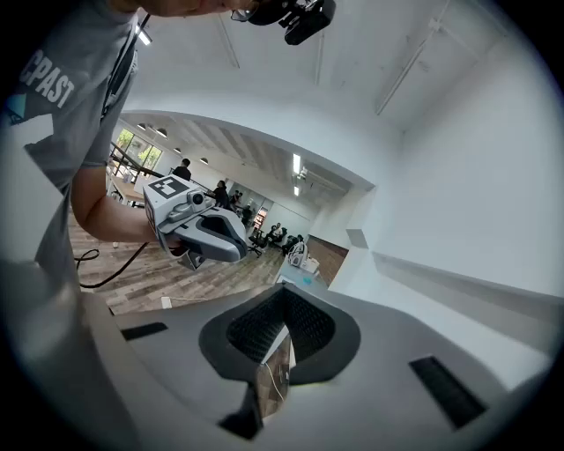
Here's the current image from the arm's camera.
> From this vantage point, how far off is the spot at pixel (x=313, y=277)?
It's roughly 211.2 cm from the lens.
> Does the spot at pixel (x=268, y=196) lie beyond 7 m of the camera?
no
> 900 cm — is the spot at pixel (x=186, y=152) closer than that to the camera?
yes
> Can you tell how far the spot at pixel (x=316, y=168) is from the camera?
Maybe 334.0 cm.
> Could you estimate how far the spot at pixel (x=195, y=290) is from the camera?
146.7 cm from the camera.
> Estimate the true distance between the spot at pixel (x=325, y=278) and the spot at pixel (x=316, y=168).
~269.9 cm
